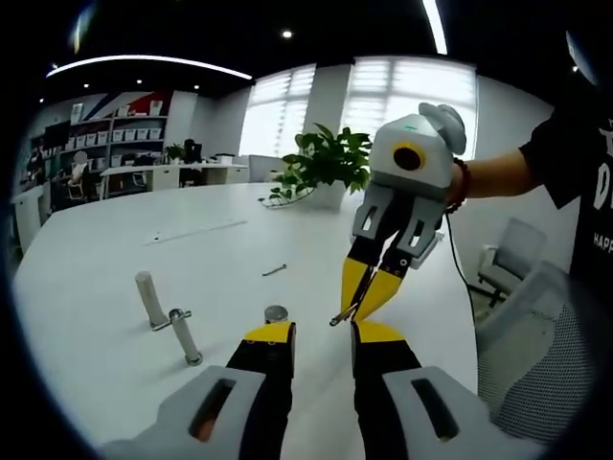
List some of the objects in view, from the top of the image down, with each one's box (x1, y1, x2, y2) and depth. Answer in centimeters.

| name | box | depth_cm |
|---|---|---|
| green potted plant | [268, 124, 372, 210] | 75.3 |
| green potted plant | [164, 144, 185, 164] | 241.5 |
| white desk | [100, 163, 248, 200] | 199.2 |
| metal cylinder | [264, 305, 288, 324] | 15.1 |
| metal cylinder | [169, 309, 202, 366] | 11.7 |

